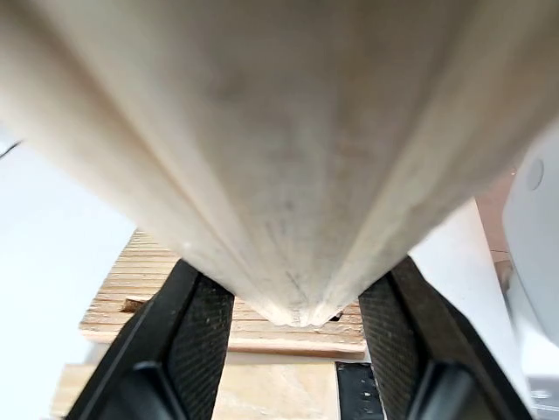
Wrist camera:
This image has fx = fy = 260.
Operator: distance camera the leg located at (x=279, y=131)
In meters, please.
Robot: The depth is 0.04 m.
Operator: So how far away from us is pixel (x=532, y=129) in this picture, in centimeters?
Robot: Maybe 4 cm.
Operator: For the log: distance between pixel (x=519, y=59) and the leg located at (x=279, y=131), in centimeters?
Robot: About 3 cm apart.
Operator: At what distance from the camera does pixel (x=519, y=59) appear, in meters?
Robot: Approximately 0.03 m.
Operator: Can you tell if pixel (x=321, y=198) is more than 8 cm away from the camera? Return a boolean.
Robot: false
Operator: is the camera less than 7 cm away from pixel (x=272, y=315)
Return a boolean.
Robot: false
